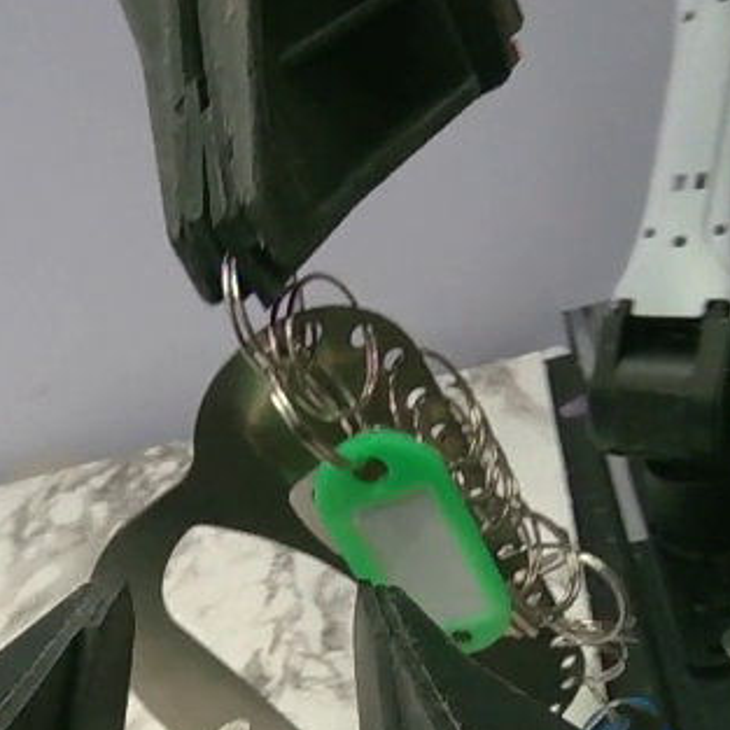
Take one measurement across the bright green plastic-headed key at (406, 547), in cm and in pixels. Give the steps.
Actual size ~ 2.1 cm
Opposite edges: (355, 573), (470, 516)
Size in pixels = sqrt((470 - 355)**2 + (573 - 516)**2) = 128 px
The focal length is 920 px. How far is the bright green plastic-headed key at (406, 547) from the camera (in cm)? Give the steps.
Depth = focal length * actual size / size in pixels = 920 * 2.1 / 128 = 15.1 cm
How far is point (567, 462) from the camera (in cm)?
63.4
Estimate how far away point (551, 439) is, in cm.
66.2
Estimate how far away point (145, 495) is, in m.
0.81
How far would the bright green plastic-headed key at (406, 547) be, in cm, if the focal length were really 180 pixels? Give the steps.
Depth = focal length * actual size / size in pixels = 180 * 2.1 / 128 = 3.0 cm
